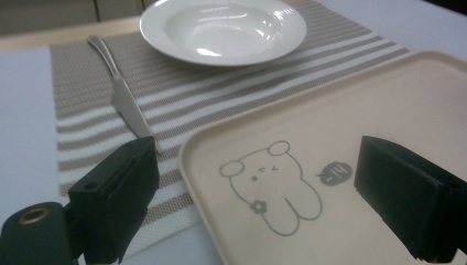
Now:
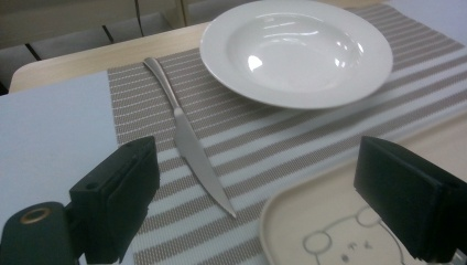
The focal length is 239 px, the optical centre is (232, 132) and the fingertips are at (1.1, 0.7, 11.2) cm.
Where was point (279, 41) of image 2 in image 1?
[215, 23]
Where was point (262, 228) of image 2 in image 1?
[181, 159]
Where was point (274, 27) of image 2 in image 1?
[210, 11]
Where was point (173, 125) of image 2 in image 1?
[111, 87]
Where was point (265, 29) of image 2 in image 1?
[203, 13]
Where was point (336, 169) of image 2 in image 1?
[254, 112]
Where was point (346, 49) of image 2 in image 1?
[270, 25]
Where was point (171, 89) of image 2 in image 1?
[112, 60]
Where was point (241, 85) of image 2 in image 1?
[177, 51]
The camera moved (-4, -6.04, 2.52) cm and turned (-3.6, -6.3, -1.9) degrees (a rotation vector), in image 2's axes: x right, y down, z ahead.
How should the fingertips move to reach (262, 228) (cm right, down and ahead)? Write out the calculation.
In image 1: (181, 159)
Lens distortion: small
Without the rotation = (181, 159) rotated by (3.6, 6.3, 1.9) degrees = (208, 142)
Shift in y = 142 - 228 = -86 px
Pixels from centre = 142 - 132 = 10 px
Depth = (focal length * move down - pixels from centre * move ahead) / shift = (239 * (-6.04) - 10 * 2.52) / (-86) = (-1443.56 - 25.2) / (-86) = -1468.76 / (-86) = 17.1 cm
Right of the camera = (x - centre x) * depth / focal length = (262 - 232) * 17.1 / 239 = 2.1 cm
Down from the camera = (y - centre y) * depth / focal length = (228 - 132) * 17.1 / 239 = 6.9 cm
Offset = (right, down, depth) - fingertips = (2.1, 6.9, 17.1) - (1.1, 0.7, 11.2) = (1.0, 6.2, 5.9) cm
Would closing now pinch that exact spot? no
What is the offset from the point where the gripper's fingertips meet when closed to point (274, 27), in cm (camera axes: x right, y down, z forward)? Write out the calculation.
In image 1: (210, 11)
Lens distortion: small
Without the rotation = (210, 11) rotated by (3.6, 6.3, 1.9) degrees = (240, -8)
Shift in y = -8 - 27 = -35 px
Pixels from centre = -8 - 132 = -140 px
Depth = (focal length * move down - pixels from centre * move ahead) / shift = (239 * (-6.04) - (-140) * 2.52) / (-35) = (-1443.56 - (-352.8)) / (-35) = -1090.76 / (-35) = 31.2 cm
Right of the camera = (x - centre x) * depth / focal length = (274 - 232) * 31.2 / 239 = 5.5 cm
Down from the camera = (y - centre y) * depth / focal length = (27 - 132) * 31.2 / 239 = -13.7 cm
Offset = (right, down, depth) - fingertips = (5.5, -13.7, 31.2) - (1.1, 0.7, 11.2) = (4.4, -14.4, 20.0) cm
Would closing now pinch that exact spot? no
